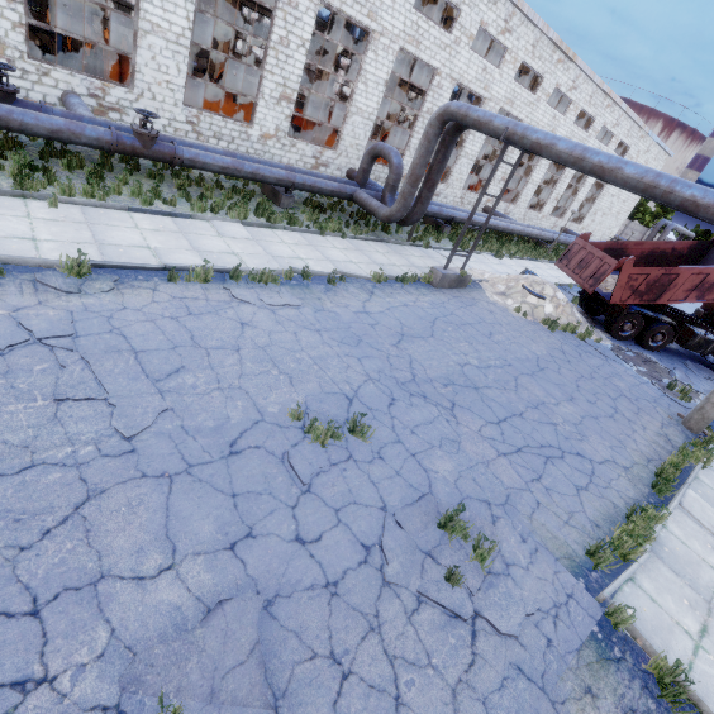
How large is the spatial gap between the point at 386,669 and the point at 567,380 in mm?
9450

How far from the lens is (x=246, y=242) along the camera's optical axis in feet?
36.7

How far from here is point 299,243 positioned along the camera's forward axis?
12.6m

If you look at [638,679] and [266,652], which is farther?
[638,679]

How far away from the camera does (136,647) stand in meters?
3.50

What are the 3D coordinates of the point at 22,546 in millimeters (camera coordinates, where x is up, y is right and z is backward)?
(-1698, -3018, -3792)

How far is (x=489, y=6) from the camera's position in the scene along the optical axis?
63.6 feet

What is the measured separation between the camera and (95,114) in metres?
13.7

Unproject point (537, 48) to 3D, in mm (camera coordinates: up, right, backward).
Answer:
(18084, 10579, -22785)

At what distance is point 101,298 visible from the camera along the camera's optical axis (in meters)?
7.03

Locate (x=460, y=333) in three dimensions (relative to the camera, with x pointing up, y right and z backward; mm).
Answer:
(675, 2896, -11263)

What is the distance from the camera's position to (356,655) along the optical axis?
13.2 ft

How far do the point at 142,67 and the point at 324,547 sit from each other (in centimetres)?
1652

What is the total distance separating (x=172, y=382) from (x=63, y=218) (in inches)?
224

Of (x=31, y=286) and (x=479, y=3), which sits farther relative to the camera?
(x=479, y=3)

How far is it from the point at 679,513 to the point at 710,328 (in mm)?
13802

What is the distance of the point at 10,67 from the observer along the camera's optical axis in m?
9.91

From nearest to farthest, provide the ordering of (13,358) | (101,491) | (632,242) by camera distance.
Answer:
(101,491) < (13,358) < (632,242)

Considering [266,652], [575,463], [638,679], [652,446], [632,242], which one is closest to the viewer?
[266,652]

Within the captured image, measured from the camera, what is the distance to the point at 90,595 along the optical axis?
368cm

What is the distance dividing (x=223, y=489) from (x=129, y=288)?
15.4 feet

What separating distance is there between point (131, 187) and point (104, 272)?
176 inches
